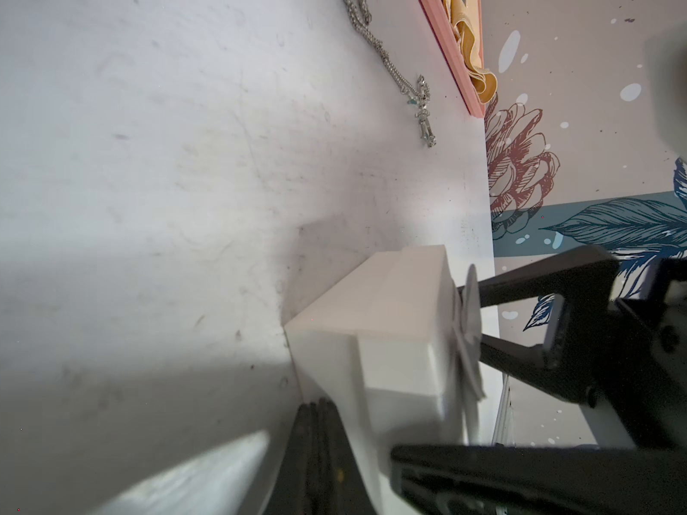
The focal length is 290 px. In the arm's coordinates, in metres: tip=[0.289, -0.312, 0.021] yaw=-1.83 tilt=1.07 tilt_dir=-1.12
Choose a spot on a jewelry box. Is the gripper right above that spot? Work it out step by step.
Jewelry box: pixel (391, 329)
Where the gripper would land: (315, 415)
Gap right in the picture ≈ -0.006 m (as if seen from straight overhead; perspective puts the point's pixel right of the landing spot)
Gap up in the picture ≈ 0.028 m
Picture right, in the arm's axes = (cos(yaw), sin(yaw)) = (cos(-1.83), sin(-1.83)) = (-0.256, -0.967)
Picture up, in the arm's axes = (-sin(yaw), cos(yaw)) = (0.967, -0.256)
Move = gap right · picture right + gap up · picture up = -0.006 · (-0.256, -0.967) + 0.028 · (0.967, -0.256) = (0.029, -0.001) m
Goal = tip + move = (0.289, -0.312) + (0.029, -0.001) = (0.318, -0.313) m
Length of the move = √(0.029² + (-0.001)²) = 0.029 m
Lined up (within 0.02 m)? 0.029 ≥ 0.02, so no
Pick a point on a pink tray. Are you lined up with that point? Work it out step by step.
Pink tray: pixel (454, 58)
Where the gripper would land: (315, 415)
Gap right in the picture ≈ 0.216 m
Gap up in the picture ≈ 0.258 m
Picture right, in the arm's axes = (cos(yaw), sin(yaw)) = (cos(-1.83), sin(-1.83)) = (-0.256, -0.967)
Picture up, in the arm's axes = (-sin(yaw), cos(yaw)) = (0.967, -0.256)
Move = gap right · picture right + gap up · picture up = 0.216 · (-0.256, -0.967) + 0.258 · (0.967, -0.256) = (0.194, -0.275) m
Goal = tip + move = (0.289, -0.312) + (0.194, -0.275) = (0.483, -0.587) m
Length of the move = √(0.194² + (-0.275)²) = 0.337 m
Lined up (within 0.02 m)? 0.337 ≥ 0.02, so no
